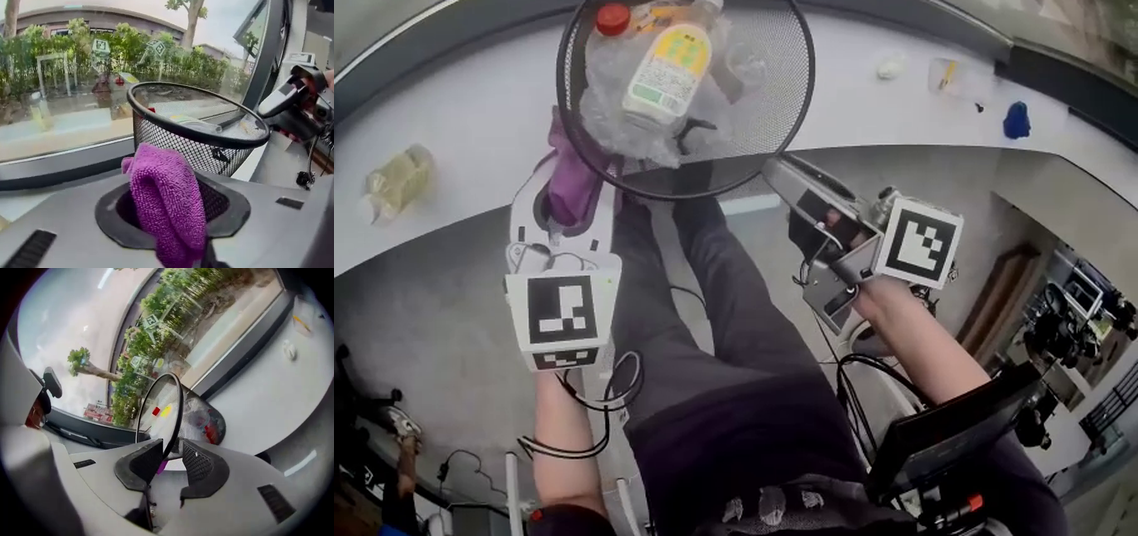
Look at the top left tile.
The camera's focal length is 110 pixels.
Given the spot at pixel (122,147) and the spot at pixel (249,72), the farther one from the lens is the spot at pixel (249,72).
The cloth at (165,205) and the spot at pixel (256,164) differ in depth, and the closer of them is the cloth at (165,205).
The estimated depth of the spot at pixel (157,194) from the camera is 7.2cm.
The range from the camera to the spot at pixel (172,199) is 6.8cm.
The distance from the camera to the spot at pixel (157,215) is 7.2cm.
